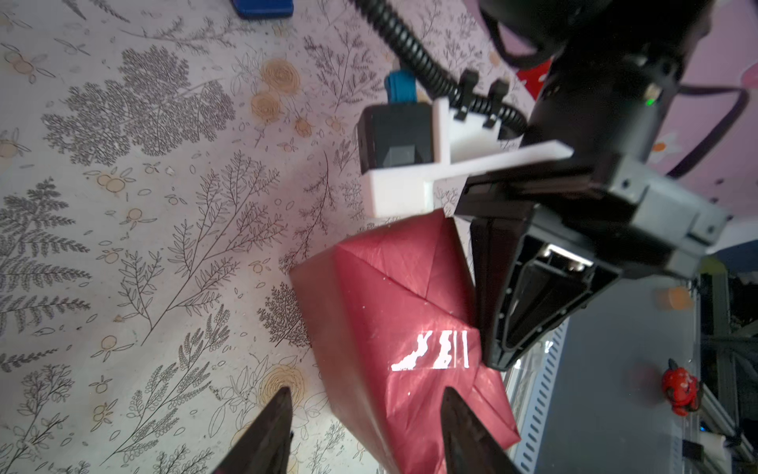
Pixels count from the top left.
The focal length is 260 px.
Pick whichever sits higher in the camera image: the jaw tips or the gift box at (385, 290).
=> The gift box at (385, 290) is higher in the camera image.
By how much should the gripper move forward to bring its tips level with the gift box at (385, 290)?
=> That'd be 5.2 centimeters.
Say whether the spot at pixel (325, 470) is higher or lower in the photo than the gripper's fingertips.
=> In the photo, the spot at pixel (325, 470) appears lower than the gripper's fingertips.
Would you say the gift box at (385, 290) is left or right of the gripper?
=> Easy: right.
